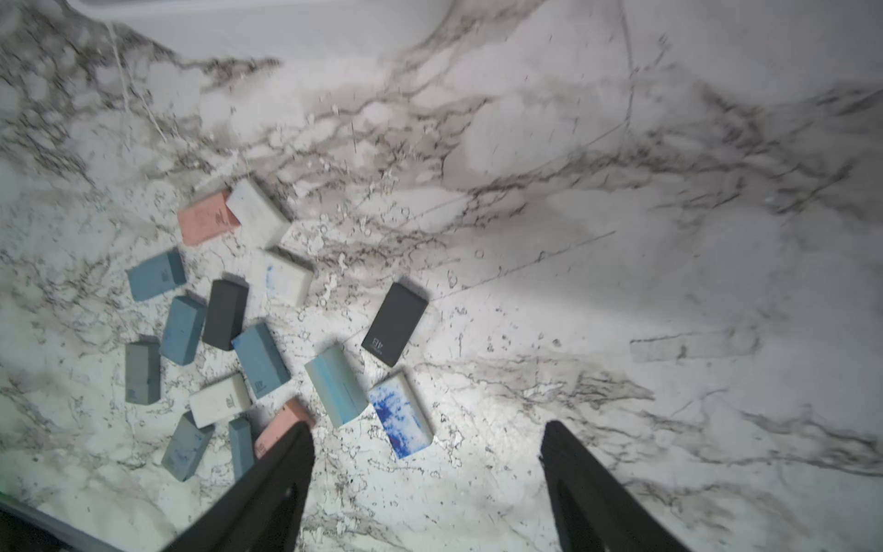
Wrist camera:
(1) Which way would a fan aimed from the blue eraser located at [157, 274] at the black rectangular eraser located at [403, 307] push the air, right or left as seen by the camera?
Options: right | left
Solution: right
(2) Is the x-value of the black rectangular eraser located at [403, 307] larger than that of the blue eraser located at [157, 274] in the image?
Options: yes | no
Solution: yes
